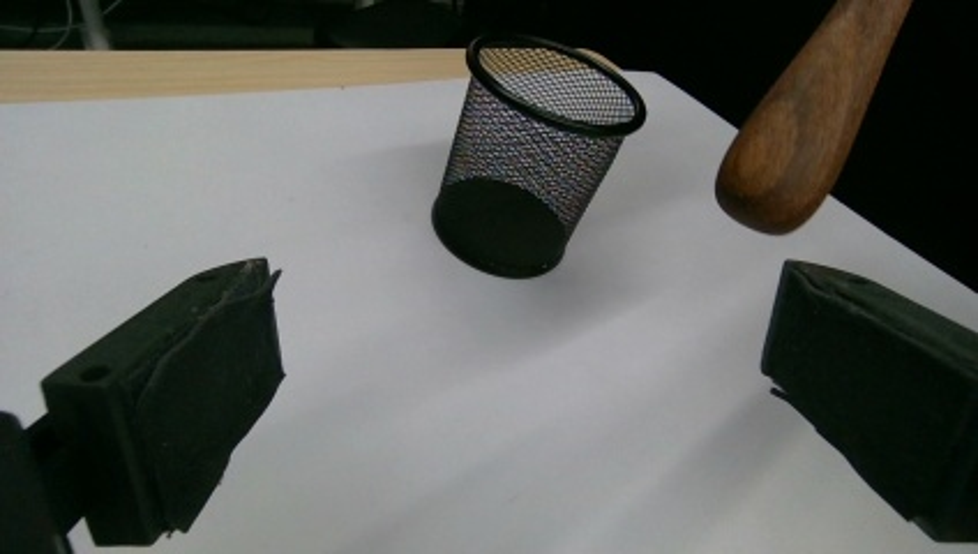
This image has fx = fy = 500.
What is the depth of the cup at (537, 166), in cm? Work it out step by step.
Real size ≈ 12.6 cm
Endpoints: (514, 276), (563, 46)
Size in the image = sqrt((563 - 514)^2 + (276 - 46)^2) = 235 px
Distance from the camera = focal length * real size / size in the image = 500 * 12.6 / 235 = 26.8 cm
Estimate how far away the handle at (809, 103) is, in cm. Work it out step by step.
Real size ≈ 2.5 cm
Endpoints: (773, 85), (857, 128)
Size in the image = sqrt((857 - 773)^2 + (128 - 85)^2) = 94 px
Distance from the camera = focal length * real size / size in the image = 500 * 2.5 / 94 = 13.3 cm
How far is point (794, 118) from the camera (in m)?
0.135
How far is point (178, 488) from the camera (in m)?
0.066
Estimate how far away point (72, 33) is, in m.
1.365
